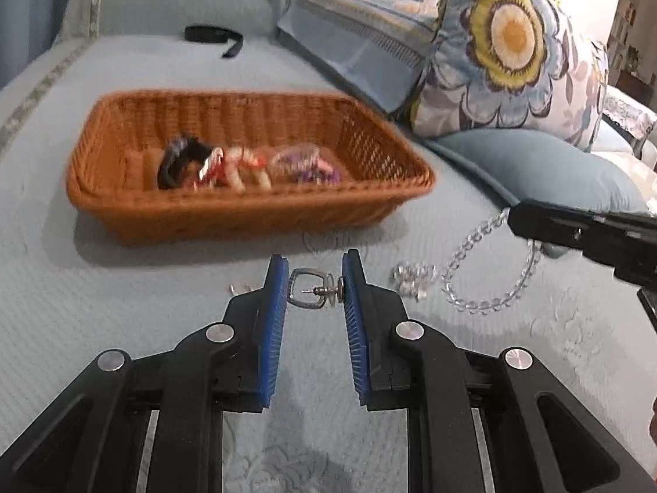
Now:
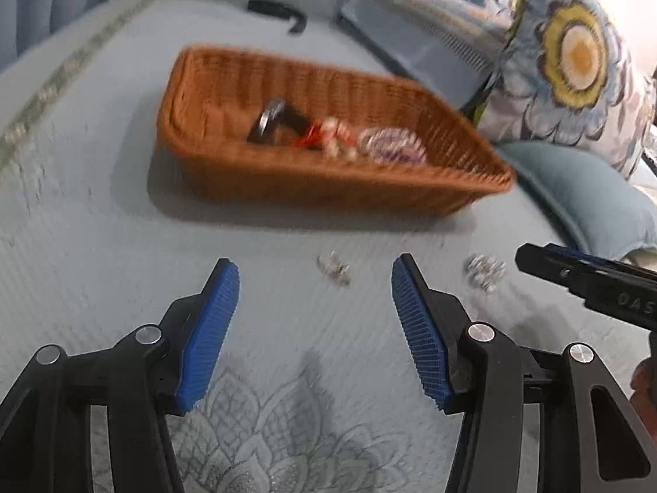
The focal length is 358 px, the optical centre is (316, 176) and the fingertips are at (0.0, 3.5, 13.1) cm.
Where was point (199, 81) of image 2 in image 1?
[116, 129]
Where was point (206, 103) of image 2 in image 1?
[127, 148]
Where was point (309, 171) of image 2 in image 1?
[207, 206]
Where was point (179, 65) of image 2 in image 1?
[91, 118]
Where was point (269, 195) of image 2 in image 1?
[178, 234]
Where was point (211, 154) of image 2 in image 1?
[112, 204]
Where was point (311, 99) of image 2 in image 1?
[227, 128]
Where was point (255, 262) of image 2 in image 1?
[171, 300]
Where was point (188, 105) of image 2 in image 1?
[99, 158]
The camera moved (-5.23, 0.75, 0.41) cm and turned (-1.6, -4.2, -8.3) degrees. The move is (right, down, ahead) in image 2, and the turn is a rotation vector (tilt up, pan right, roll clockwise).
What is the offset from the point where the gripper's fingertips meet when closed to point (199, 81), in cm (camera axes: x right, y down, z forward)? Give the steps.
In image 1: (116, 129)
Lens distortion: too large to triangulate
Depth ≈ 32.2 cm
Right of the camera ≈ -11.2 cm
Down from the camera ≈ -9.1 cm
Offset = (right, down, depth) − fingertips = (-11.2, -9.1, 32.2) − (0.0, 3.5, 13.1) = (-11.2, -12.6, 19.1) cm
Between the fingers? no
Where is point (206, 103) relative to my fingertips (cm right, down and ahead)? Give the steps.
In image 1: (127, 148)
Lens distortion: too large to triangulate
Depth ≈ 33.7 cm
Right of the camera ≈ -10.8 cm
Down from the camera ≈ -7.2 cm
Offset = (right, down, depth) − fingertips = (-10.8, -7.2, 33.7) − (0.0, 3.5, 13.1) = (-10.8, -10.7, 20.6) cm
Between the fingers? no
